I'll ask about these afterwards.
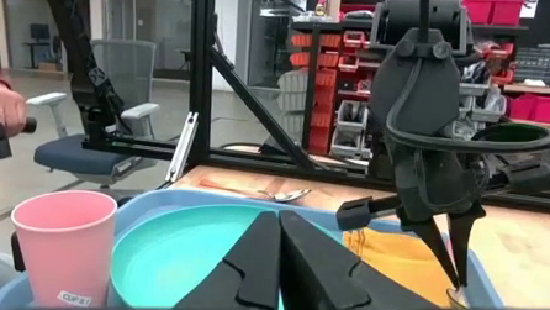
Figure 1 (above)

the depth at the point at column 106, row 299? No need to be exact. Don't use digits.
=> thirty-three centimetres
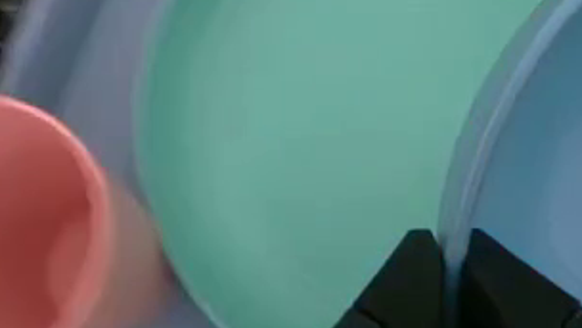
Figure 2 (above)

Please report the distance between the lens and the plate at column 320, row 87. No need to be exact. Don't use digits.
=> twenty-seven centimetres
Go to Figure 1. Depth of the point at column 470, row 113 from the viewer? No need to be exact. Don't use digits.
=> two hundred one centimetres
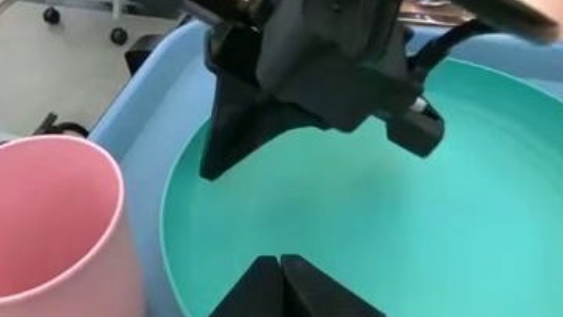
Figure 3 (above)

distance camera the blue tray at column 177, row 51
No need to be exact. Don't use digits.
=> forty-one centimetres
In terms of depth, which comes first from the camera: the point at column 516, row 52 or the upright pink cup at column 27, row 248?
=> the upright pink cup at column 27, row 248
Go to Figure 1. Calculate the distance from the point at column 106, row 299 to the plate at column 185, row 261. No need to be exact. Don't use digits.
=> eleven centimetres
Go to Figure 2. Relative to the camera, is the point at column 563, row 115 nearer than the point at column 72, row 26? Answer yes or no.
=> yes
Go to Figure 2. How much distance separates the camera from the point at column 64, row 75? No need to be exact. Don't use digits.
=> thirty centimetres
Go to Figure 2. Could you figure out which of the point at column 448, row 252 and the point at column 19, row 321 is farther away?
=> the point at column 19, row 321
